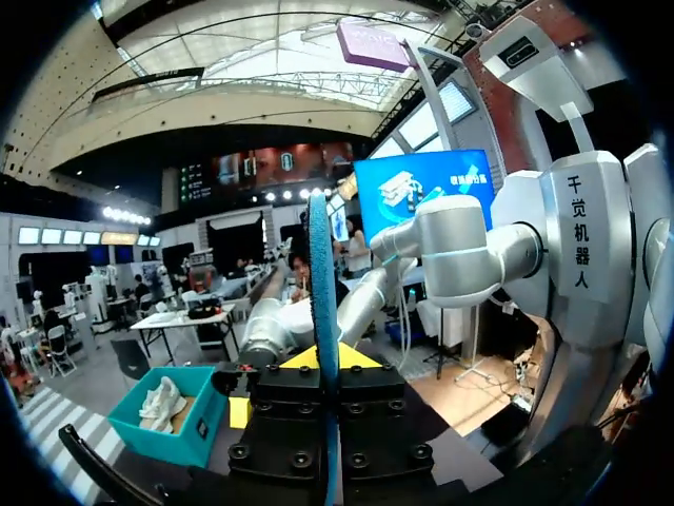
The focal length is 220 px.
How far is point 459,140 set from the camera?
214.8 cm

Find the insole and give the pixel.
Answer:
(319, 264)

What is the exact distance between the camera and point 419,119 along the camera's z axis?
2866 mm

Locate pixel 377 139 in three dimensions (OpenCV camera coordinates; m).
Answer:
(1.193, -3.318, 5.542)

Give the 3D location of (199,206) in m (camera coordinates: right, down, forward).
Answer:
(-3.565, -1.373, 4.986)

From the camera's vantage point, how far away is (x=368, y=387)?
6.9 centimetres

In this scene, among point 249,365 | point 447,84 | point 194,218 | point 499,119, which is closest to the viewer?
point 249,365

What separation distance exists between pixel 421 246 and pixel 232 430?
2.351 ft

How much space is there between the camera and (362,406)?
0.065 meters

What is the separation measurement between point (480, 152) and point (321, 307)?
70.54 inches

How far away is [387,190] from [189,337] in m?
3.386

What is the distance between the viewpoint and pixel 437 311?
1891 mm

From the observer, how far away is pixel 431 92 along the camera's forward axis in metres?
1.540

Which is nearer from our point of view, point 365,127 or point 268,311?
point 268,311

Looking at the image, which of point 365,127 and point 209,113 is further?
point 365,127

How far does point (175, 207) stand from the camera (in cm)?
484.4

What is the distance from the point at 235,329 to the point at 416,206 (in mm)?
2259

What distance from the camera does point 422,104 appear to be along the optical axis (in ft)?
8.598
